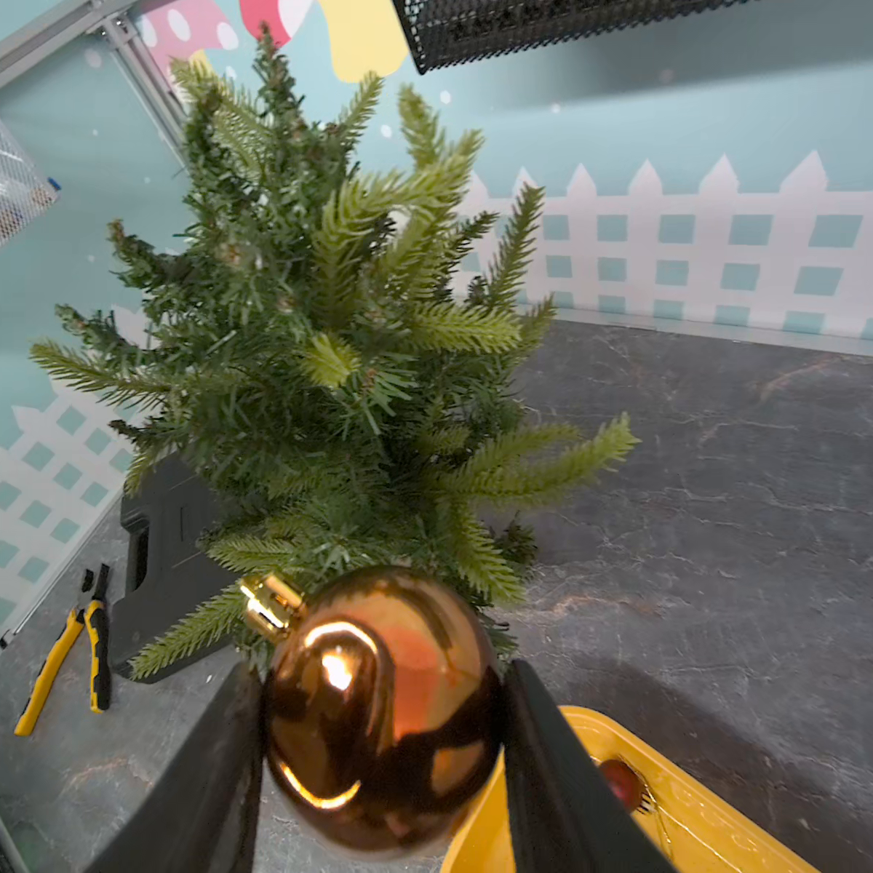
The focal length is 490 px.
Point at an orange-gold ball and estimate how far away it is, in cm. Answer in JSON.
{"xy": [380, 683], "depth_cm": 7.6}
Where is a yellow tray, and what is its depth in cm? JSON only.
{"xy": [700, 831], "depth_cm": 30.7}
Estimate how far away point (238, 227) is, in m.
0.21
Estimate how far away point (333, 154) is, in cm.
16.3
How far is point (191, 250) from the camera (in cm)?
21.2
